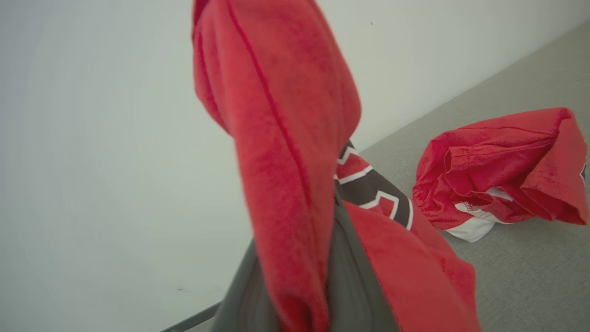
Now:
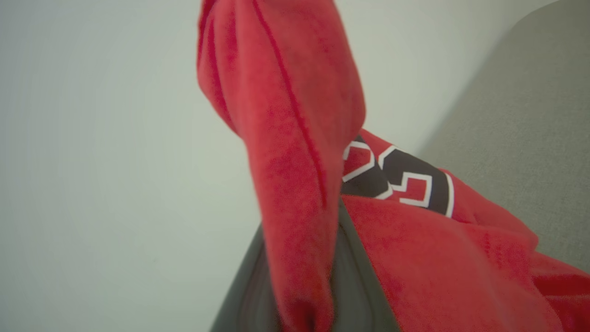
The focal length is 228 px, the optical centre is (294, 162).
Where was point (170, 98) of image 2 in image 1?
out of view
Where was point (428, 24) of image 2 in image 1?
out of view
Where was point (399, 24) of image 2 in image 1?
out of view
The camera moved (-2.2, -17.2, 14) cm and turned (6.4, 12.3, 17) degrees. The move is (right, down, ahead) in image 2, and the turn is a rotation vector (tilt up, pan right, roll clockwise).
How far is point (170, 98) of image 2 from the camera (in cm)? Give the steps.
Match in image 1: out of view, so can't triangulate
Depth by eye ≈ 30.3 cm
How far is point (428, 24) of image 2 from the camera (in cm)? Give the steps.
Match in image 1: out of view, so can't triangulate
Depth by eye ≈ 44.2 cm
